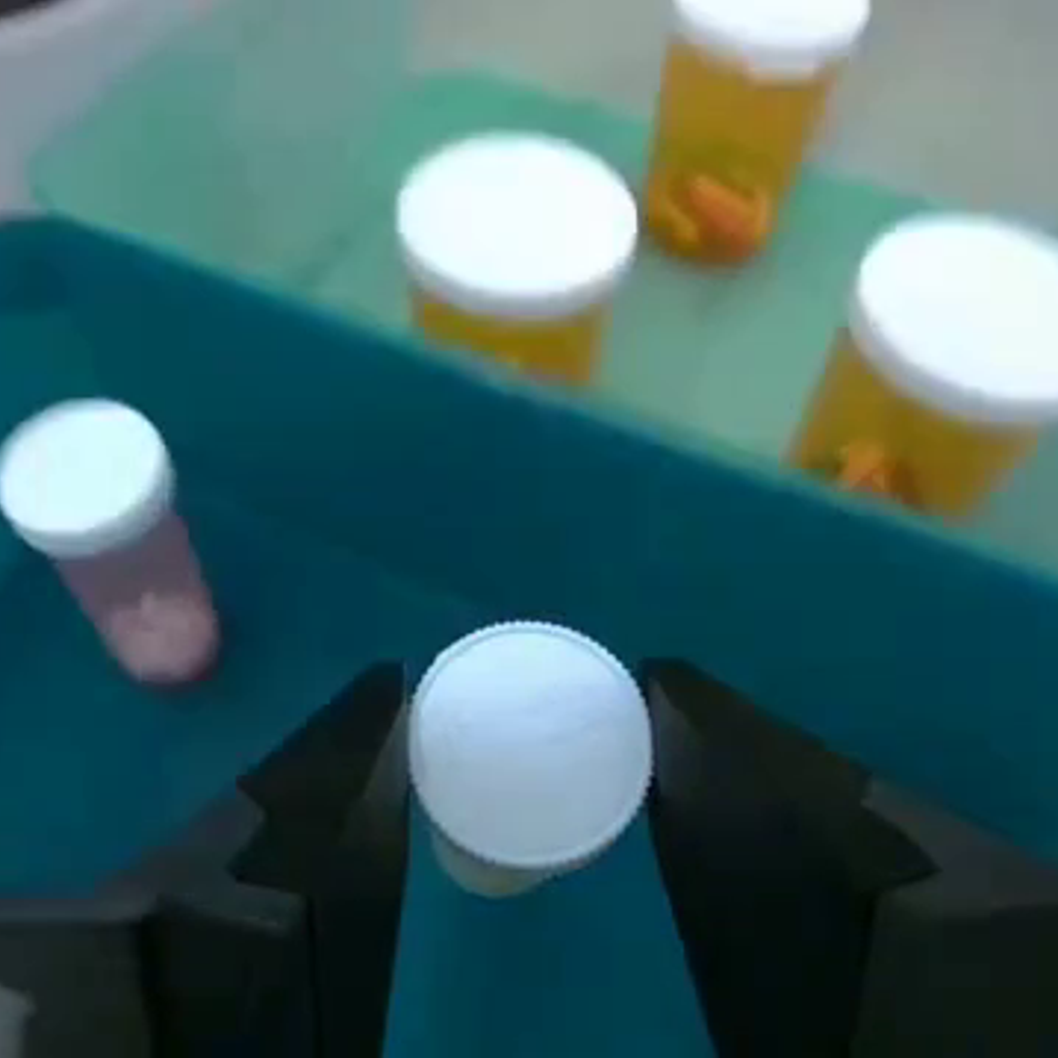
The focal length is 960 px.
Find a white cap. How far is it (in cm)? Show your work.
Pixel: (520, 222)
Endpoints: (399, 226), (638, 226)
Size in the image = 638 − 399 = 239 px
Real size ≈ 4.6 cm
Distance from the camera = focal length × real size / size in the image = 960 × 4.6 / 239 = 18.5 cm
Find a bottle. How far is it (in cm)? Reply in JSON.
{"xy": [81, 467], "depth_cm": 15.8}
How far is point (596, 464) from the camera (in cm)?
16.5
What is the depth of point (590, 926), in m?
0.182
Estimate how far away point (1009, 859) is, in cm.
6.1
